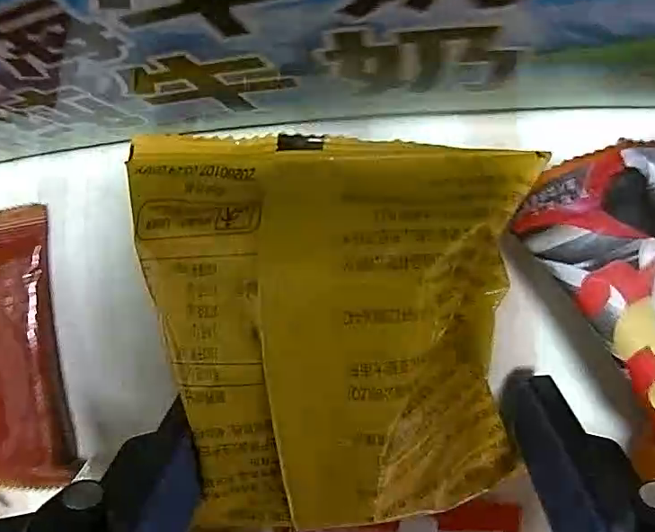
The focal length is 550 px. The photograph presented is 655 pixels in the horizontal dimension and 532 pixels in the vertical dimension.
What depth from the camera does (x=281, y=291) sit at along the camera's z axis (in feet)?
0.301

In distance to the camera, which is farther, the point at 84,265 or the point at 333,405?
the point at 84,265

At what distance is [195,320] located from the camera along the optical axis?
0.094 m

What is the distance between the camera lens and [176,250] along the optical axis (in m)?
0.091

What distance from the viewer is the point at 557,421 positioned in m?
0.093

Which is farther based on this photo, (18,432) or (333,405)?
(18,432)

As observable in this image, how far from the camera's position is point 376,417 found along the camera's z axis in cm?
9.8

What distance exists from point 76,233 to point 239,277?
0.243ft

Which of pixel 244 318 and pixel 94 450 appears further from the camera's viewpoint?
pixel 94 450

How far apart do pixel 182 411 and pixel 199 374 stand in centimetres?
1.2

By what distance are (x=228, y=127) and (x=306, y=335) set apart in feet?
0.211

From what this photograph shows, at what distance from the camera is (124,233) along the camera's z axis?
136 millimetres

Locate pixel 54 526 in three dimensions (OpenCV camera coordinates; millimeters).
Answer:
(-43, 40, 69)

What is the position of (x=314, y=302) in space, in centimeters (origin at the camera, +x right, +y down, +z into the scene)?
(-0.2, 0.6, 9.2)

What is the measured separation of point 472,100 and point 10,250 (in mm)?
135

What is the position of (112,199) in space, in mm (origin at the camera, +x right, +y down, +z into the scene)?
(-58, -17, 137)

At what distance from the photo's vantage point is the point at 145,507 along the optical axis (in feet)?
0.256

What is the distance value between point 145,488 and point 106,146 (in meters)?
0.095

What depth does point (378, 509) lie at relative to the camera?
0.105m

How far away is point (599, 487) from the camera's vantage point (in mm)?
75

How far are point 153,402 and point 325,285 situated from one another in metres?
0.074
